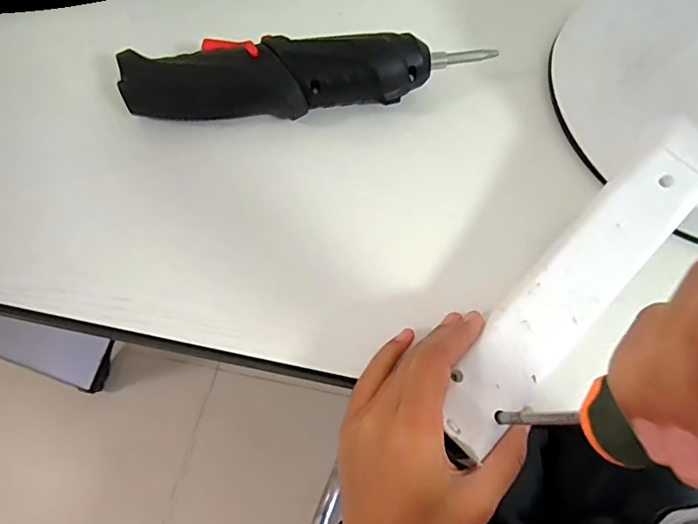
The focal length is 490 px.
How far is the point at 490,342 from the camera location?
23.6 centimetres

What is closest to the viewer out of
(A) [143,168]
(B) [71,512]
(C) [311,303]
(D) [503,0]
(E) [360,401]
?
(E) [360,401]

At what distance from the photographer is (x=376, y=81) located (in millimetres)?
306

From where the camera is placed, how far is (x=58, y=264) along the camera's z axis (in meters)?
0.285

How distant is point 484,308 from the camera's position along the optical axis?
0.917 ft

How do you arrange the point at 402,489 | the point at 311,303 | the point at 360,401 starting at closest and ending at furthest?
the point at 402,489 → the point at 360,401 → the point at 311,303

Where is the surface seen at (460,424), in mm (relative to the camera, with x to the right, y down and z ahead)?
(51, 74, 222)

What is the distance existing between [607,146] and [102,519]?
1148 mm

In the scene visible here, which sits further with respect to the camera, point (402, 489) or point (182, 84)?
point (182, 84)

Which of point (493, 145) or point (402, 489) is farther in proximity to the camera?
point (493, 145)

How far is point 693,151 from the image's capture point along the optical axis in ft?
0.835

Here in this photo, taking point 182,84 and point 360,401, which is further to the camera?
point 182,84

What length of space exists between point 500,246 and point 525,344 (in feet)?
0.261

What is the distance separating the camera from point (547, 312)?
240 mm

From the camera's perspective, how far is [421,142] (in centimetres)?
33.1

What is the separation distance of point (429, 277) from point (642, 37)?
0.579ft

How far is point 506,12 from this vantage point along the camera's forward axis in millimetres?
383

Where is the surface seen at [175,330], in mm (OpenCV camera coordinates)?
(-93, 37, 264)

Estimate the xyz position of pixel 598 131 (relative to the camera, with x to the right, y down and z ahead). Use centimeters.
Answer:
(15.5, -8.1, 29.8)

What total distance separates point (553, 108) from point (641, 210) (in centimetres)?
11.8

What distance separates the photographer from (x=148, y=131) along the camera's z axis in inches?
12.81

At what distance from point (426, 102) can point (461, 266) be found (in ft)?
0.414

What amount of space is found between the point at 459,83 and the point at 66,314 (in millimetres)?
293
